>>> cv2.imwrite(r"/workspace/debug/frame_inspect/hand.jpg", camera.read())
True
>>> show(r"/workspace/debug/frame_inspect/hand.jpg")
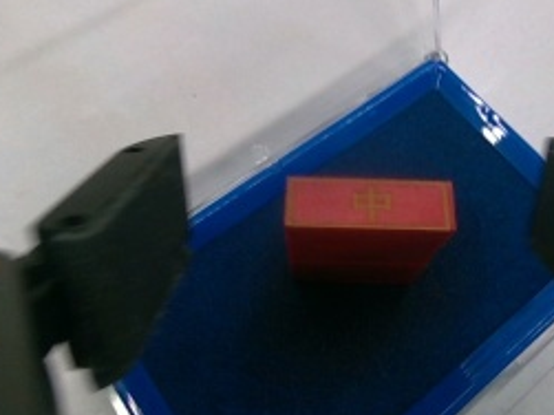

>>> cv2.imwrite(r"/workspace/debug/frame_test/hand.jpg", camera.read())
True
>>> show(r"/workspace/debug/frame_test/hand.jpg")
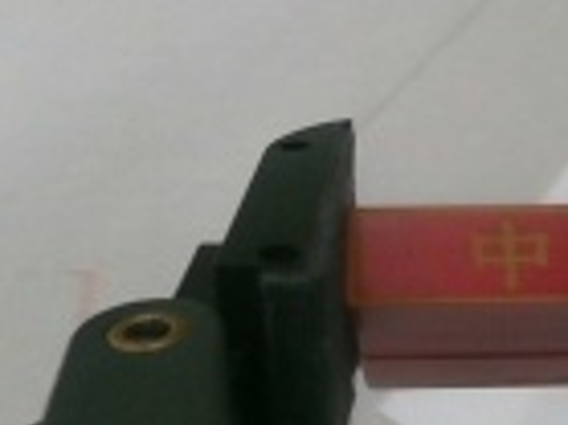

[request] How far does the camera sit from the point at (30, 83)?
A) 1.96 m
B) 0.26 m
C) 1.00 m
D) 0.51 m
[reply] B) 0.26 m
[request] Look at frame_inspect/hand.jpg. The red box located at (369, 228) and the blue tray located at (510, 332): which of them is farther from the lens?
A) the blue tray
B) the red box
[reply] A) the blue tray
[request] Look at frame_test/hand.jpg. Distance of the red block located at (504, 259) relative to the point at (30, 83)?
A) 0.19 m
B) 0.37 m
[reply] A) 0.19 m
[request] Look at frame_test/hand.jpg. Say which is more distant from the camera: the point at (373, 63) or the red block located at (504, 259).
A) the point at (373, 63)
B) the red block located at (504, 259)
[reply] A) the point at (373, 63)
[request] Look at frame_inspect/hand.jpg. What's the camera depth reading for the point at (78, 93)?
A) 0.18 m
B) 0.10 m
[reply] A) 0.18 m
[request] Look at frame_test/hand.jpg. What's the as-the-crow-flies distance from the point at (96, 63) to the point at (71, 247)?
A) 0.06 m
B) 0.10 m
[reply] A) 0.06 m
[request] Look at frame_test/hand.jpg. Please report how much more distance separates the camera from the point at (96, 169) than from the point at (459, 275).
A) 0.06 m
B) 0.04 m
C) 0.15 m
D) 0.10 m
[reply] C) 0.15 m
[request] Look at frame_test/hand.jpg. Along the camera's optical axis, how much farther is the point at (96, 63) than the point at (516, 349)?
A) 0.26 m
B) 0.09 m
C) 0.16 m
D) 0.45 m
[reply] C) 0.16 m
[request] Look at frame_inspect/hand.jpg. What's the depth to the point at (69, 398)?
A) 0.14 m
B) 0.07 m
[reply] A) 0.14 m
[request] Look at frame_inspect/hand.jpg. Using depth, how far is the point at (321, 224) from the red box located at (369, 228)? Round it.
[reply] 0.01 m
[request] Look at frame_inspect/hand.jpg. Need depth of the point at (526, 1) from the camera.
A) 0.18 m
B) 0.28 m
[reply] A) 0.18 m
